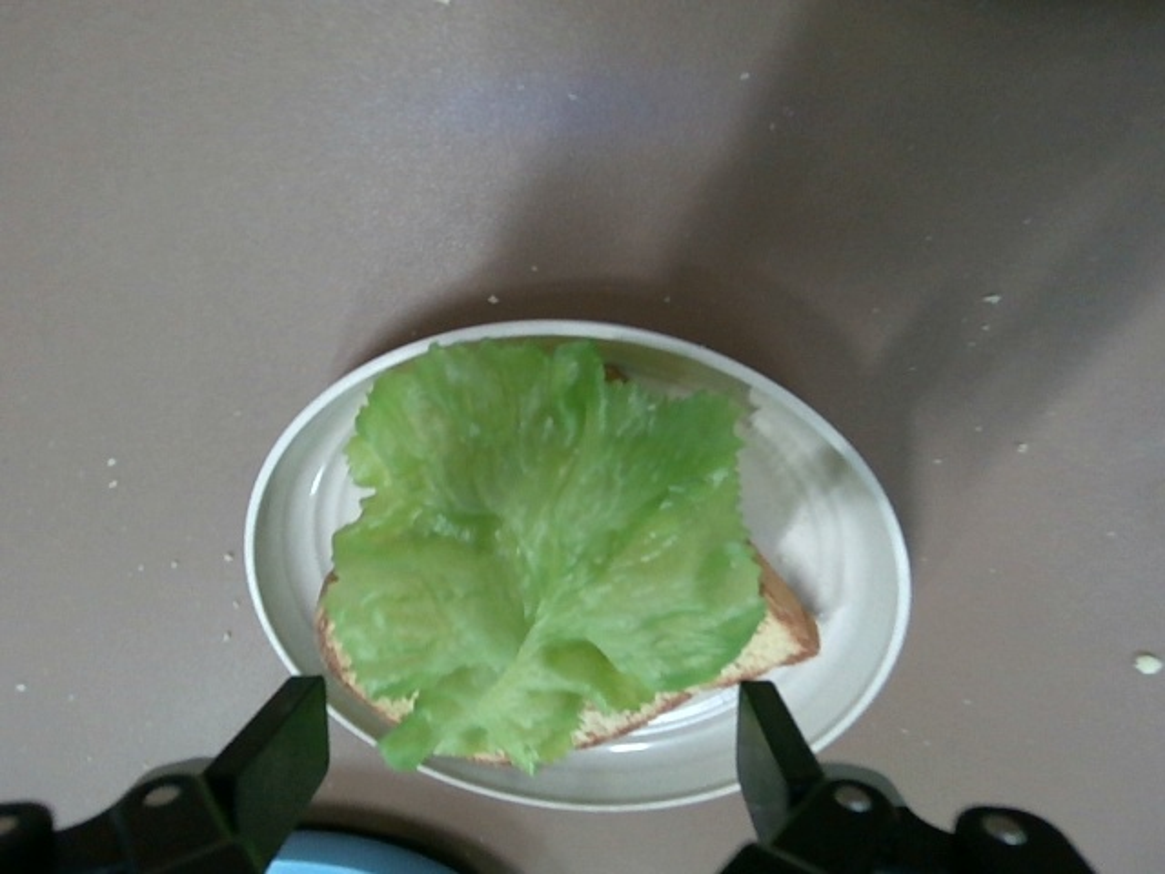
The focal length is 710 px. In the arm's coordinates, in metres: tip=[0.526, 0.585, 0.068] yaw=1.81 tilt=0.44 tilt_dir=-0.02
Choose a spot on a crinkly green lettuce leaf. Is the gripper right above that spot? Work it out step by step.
Crinkly green lettuce leaf: at (543, 559)
Spot straight below the gripper: (540, 696)
Error right in the image ≈ 0.001 m
Error up in the image ≈ 0.039 m
Image right, in the arm's axes = (cos(yaw), sin(yaw)) = (cos(1.81), sin(1.81)) = (-0.237, 0.972)
Image up, in the arm's axes = (-sin(yaw), cos(yaw)) = (-0.972, -0.237)
Move = error right × image right + error up × image up = 0.001 × (-0.237, 0.972) + 0.039 × (-0.972, -0.237) = (-0.038, -0.008) m
New position = tip + move = (0.526, 0.585) + (-0.038, -0.008) = (0.488, 0.577) m
Length of the move = √((-0.038)² + (-0.008)²) = 0.039 m
Lined up (within 0.02 m)? 0.039 ≥ 0.02, so no
